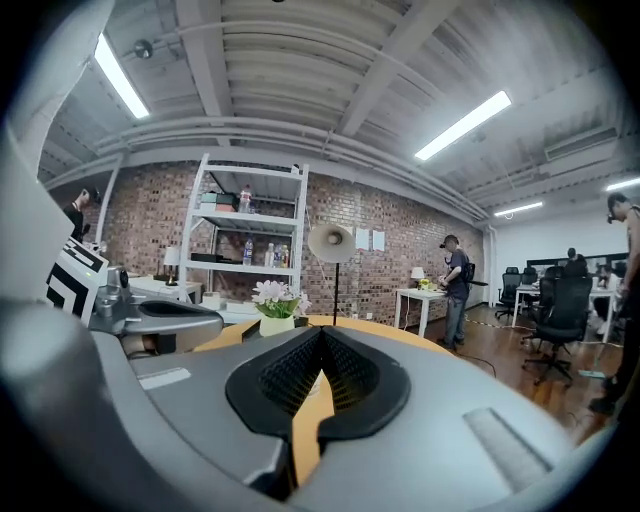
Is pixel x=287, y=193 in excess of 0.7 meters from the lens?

yes

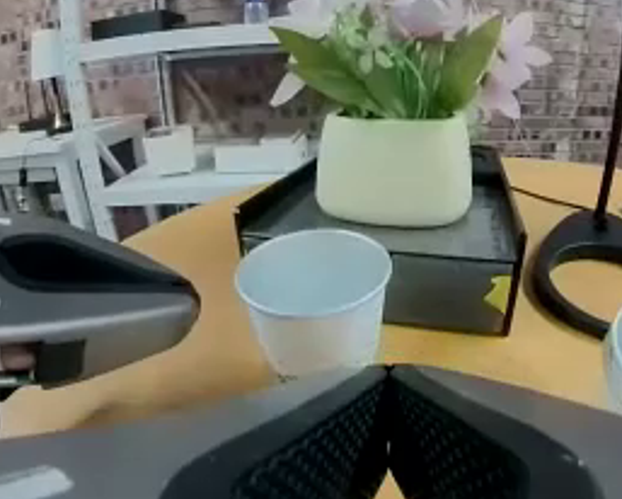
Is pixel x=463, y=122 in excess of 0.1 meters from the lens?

yes

